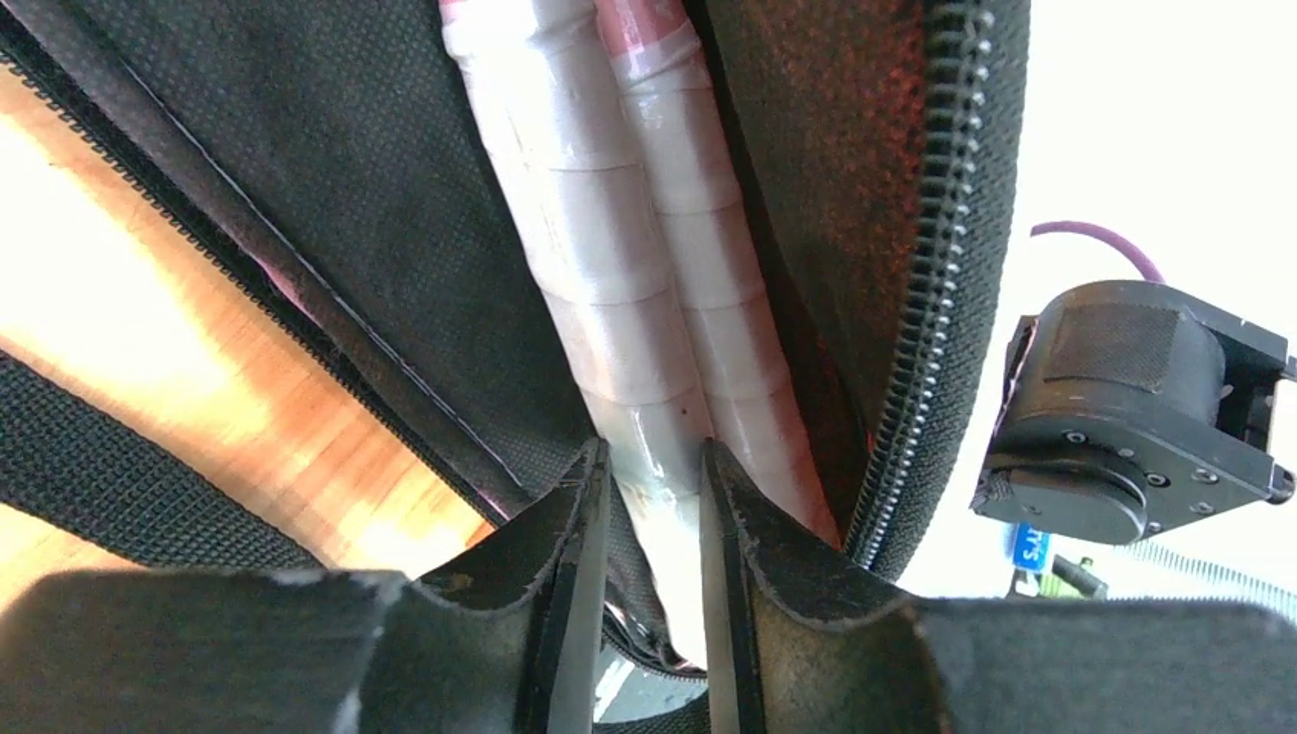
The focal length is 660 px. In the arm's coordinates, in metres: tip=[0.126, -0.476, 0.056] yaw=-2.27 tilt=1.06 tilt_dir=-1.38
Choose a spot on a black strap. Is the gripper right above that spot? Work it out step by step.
Black strap: at (92, 477)
Spot straight below the gripper: (654, 450)
Offset right in the image ≈ -0.092 m
Offset up in the image ≈ 0.004 m
Image right, in the arm's axes = (cos(yaw), sin(yaw)) = (cos(-2.27), sin(-2.27)) = (-0.644, -0.765)
Image up, in the arm's axes = (-sin(yaw), cos(yaw)) = (0.765, -0.644)
Move = offset right × image right + offset up × image up = -0.092 × (-0.644, -0.765) + 0.004 × (0.765, -0.644) = (0.062, 0.068) m
Goal = tip + move = (0.126, -0.476) + (0.062, 0.068) = (0.188, -0.408) m
Distance to move = √(0.062² + 0.068²) = 0.092 m
Lined up (within 0.02 m)? 0.092 ≥ 0.02, so no
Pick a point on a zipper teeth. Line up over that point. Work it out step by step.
Zipper teeth: at (956, 38)
Spot straight below the gripper: (654, 450)
Offset right in the image ≈ -0.031 m, ignoring height (the point only appears right of the landing spot because of the viewpoint)
Offset up in the image ≈ 0.065 m
Image right, in the arm's axes = (cos(yaw), sin(yaw)) = (cos(-2.27), sin(-2.27)) = (-0.644, -0.765)
Image up, in the arm's axes = (-sin(yaw), cos(yaw)) = (0.765, -0.644)
Move = offset right × image right + offset up × image up = -0.031 × (-0.644, -0.765) + 0.065 × (0.765, -0.644) = (0.070, -0.018) m
Goal = tip + move = (0.126, -0.476) + (0.070, -0.018) = (0.196, -0.494) m
Distance to move = √(0.070² + (-0.018)²) = 0.072 m
Lined up before moving (within 0.02 m)? 0.072 ≥ 0.02, so no
